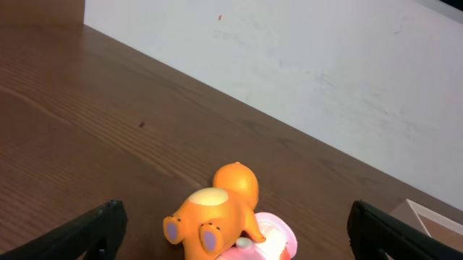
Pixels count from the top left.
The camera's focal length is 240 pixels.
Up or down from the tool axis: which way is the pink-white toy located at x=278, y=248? Down
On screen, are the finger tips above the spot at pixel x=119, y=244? Yes
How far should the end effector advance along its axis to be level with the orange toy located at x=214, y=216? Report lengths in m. About 0.086 meters
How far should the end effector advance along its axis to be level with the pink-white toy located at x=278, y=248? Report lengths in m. About 0.089 meters
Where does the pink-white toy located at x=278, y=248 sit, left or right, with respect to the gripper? Right
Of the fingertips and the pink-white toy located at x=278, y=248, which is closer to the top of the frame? The fingertips
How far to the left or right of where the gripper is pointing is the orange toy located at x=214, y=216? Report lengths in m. Left: 0.017 meters
